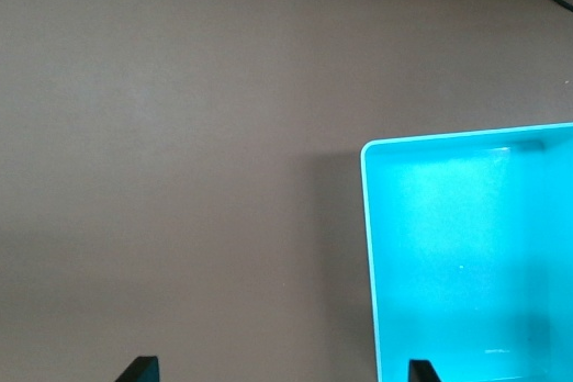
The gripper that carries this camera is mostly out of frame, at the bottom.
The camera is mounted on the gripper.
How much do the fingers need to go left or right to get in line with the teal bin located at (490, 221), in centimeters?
22.6 cm to the right
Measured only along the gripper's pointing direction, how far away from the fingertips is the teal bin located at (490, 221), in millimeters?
Around 351 mm
